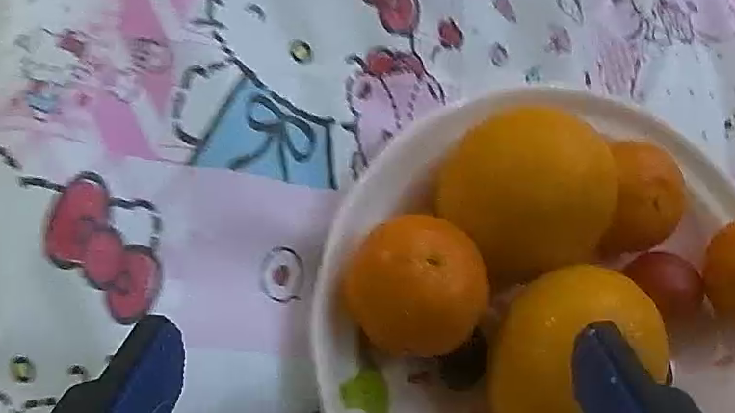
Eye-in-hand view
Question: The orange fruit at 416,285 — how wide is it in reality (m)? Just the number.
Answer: 0.041

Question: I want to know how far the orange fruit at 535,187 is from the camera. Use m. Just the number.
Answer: 0.175

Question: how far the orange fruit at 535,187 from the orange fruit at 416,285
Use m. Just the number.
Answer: 0.047

